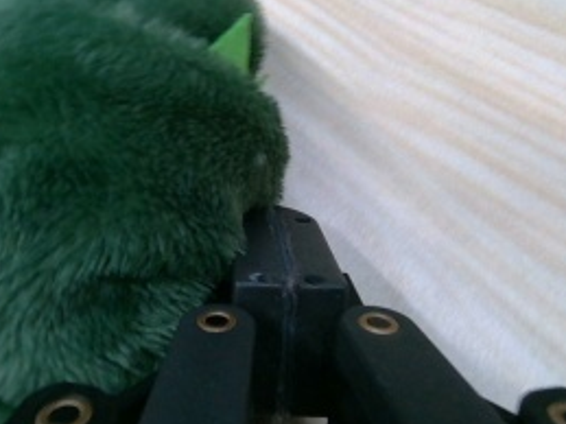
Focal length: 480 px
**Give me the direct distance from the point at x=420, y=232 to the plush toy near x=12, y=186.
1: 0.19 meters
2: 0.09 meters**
2

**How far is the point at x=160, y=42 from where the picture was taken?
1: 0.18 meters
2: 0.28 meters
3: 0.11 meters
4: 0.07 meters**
4

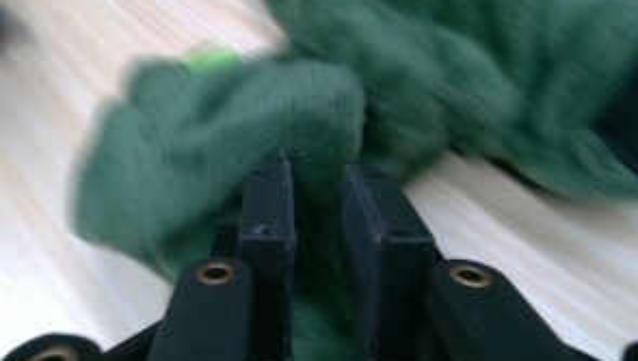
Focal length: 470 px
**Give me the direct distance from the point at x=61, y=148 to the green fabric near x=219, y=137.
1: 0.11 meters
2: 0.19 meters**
1

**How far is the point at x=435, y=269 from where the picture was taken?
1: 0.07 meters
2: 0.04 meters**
1

